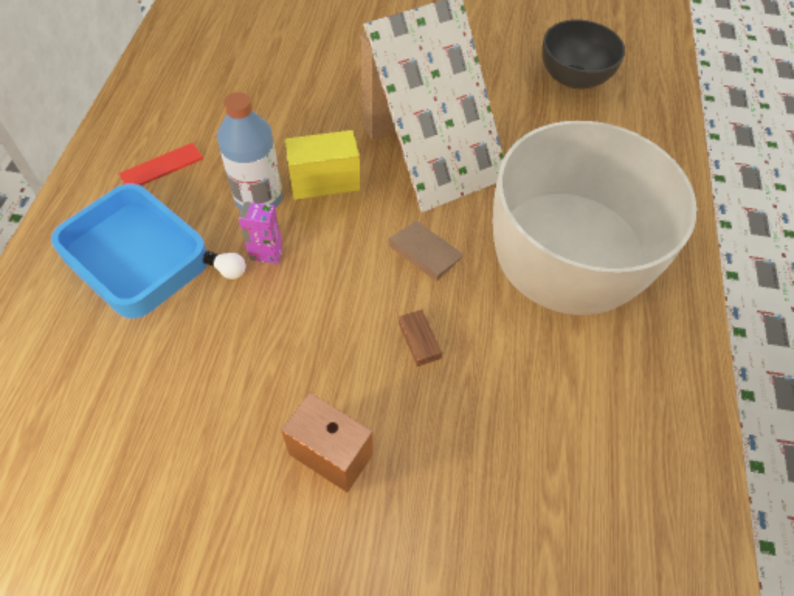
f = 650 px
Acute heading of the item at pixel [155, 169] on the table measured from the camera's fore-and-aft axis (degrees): 53
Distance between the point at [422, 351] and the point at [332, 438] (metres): 0.167
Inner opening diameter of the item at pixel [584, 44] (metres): 0.115
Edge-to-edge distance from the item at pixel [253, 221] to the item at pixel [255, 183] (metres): 0.048
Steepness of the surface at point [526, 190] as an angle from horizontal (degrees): 76
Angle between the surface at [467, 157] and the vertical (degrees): 44
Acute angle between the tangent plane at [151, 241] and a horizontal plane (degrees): 0
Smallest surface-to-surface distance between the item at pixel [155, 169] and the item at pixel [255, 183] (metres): 0.073
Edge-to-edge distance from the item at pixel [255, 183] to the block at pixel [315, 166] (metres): 0.014
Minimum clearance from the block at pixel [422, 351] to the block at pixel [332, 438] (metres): 0.115
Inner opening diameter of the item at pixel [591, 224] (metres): 0.218
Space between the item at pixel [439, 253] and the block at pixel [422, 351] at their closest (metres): 0.054
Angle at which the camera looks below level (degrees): 58
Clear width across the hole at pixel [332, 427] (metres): 0.012
